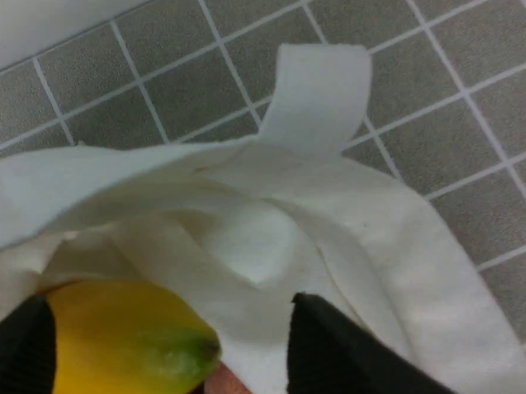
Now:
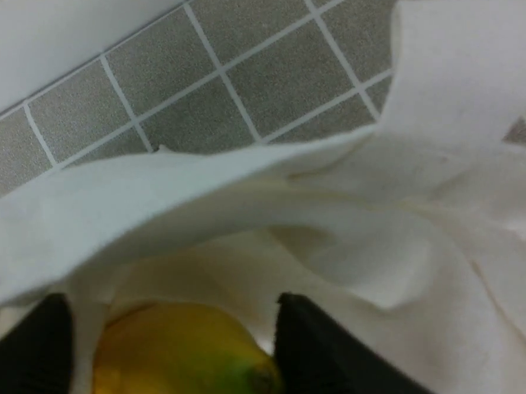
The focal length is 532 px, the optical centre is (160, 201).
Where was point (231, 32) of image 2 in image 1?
[150, 49]
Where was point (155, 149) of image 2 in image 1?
[75, 143]
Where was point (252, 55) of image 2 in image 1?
[166, 71]
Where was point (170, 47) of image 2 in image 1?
[96, 57]
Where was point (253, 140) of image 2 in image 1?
[163, 142]
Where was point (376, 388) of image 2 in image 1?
on the gripper
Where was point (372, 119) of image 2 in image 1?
[259, 133]
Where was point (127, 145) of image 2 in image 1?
[52, 138]
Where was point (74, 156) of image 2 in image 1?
[1, 145]
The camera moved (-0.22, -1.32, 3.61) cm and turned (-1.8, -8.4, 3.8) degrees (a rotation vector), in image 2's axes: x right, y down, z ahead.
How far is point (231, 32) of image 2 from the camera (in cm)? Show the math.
Same point in image 1: (150, 49)
Lens distortion: small
With the camera's turn undone = (150, 49) rotated by (1.8, 8.4, -3.8) degrees = (218, 28)
Disparity in x = 218 - 231 = -13 px
Pixels from centre = 218 - 160 = 58 px
Depth = (focal length * move right - pixels from centre * move ahead) / disparity = (532 * (-0.22) - 58 * 3.61) / (-13) = (-117.04 - 209.38) / (-13) = -326.42 / (-13) = 25.1 cm
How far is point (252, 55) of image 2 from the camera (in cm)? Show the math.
Same point in image 1: (166, 71)
Lens distortion: small
With the camera's turn undone = (166, 71) rotated by (1.8, 8.4, -3.8) degrees = (236, 49)
Disparity in x = 236 - 252 = -16 px
Pixels from centre = 236 - 160 = 76 px
Depth = (focal length * move right - pixels from centre * move ahead) / disparity = (532 * (-0.22) - 76 * 3.61) / (-16) = (-117.04 - 274.36) / (-16) = -391.4 / (-16) = 24.5 cm
